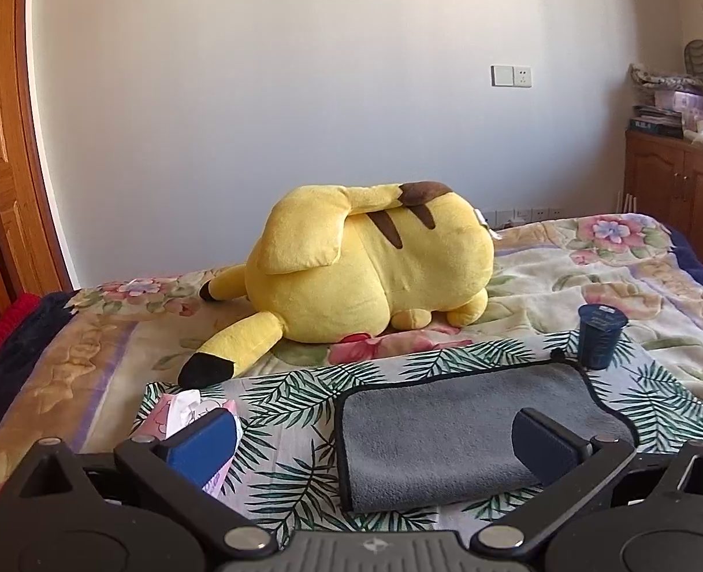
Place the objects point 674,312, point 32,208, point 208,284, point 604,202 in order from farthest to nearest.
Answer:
point 604,202
point 32,208
point 208,284
point 674,312

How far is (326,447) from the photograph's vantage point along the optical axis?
1.330ft

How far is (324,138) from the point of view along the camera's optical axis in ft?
4.877

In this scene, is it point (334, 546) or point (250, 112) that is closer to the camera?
point (334, 546)

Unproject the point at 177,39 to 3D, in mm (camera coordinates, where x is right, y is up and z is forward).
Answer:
(-637, 894, 1276)

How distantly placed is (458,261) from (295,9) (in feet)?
3.981

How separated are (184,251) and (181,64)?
72.0 cm

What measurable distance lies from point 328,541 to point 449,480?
0.308 m

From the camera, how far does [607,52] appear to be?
1.372m

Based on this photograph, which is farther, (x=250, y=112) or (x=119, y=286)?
(x=250, y=112)

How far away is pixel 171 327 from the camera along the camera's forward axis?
26.91 inches

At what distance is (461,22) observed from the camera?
4.379 ft

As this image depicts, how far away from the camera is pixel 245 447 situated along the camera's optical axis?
16.14 inches

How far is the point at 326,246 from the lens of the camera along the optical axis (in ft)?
1.855

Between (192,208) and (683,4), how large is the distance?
2.373 meters

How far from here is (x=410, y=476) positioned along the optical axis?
1.098 feet

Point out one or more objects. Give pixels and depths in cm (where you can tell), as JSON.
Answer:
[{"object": "pink tissue box", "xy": [189, 412]}, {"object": "palm-leaf cloth", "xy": [287, 403], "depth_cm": 47.1}, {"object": "bed", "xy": [662, 281], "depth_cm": 69.2}, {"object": "big yellow plush toy", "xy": [368, 269], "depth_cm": 60.1}, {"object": "grey towel", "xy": [466, 432], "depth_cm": 38.8}, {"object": "small dark blue cup", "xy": [602, 336], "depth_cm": 44.1}]

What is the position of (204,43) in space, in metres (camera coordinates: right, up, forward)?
(-0.534, 0.870, 1.299)
